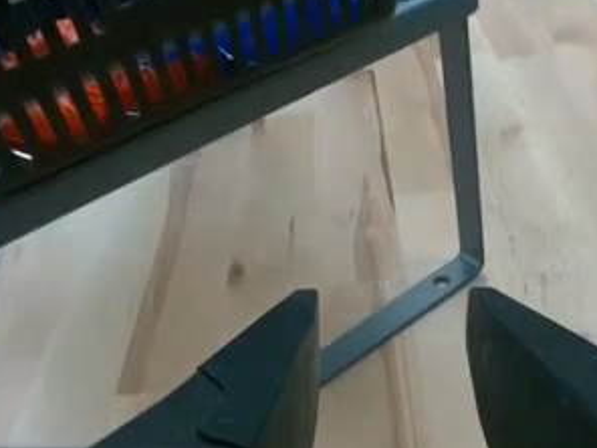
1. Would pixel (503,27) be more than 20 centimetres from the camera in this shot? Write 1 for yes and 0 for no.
1
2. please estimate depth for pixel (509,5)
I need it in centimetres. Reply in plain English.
Pixel (509,5) is at a depth of 50.3 centimetres.
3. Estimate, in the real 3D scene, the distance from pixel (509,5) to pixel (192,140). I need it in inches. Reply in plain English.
Taking depth into account, pixel (509,5) and pixel (192,140) are 16.0 inches apart.
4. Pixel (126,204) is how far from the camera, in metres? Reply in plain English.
Seen from the camera, pixel (126,204) lies at a depth of 0.395 metres.
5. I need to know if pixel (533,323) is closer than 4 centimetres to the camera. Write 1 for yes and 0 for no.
0
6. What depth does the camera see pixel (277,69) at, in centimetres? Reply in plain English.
Pixel (277,69) lies at roughly 18.9 centimetres from the camera.
